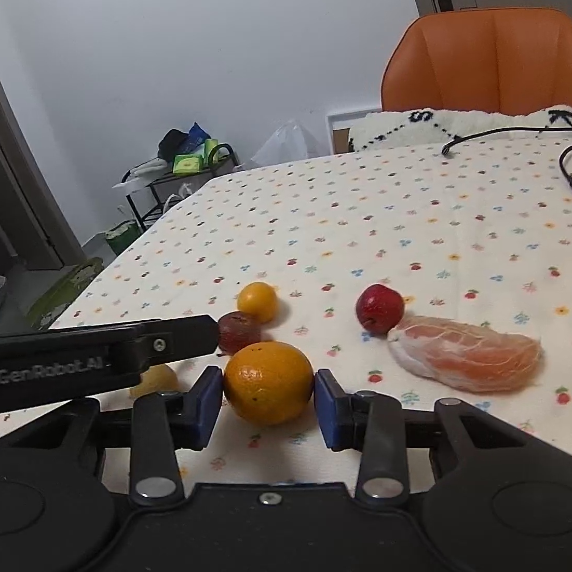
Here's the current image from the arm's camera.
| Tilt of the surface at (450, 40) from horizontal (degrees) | 62° |
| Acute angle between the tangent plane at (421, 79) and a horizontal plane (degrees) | 71° |
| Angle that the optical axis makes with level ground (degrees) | 34° |
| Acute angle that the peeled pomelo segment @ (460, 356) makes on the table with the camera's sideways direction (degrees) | 35° |
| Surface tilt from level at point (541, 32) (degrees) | 60° |
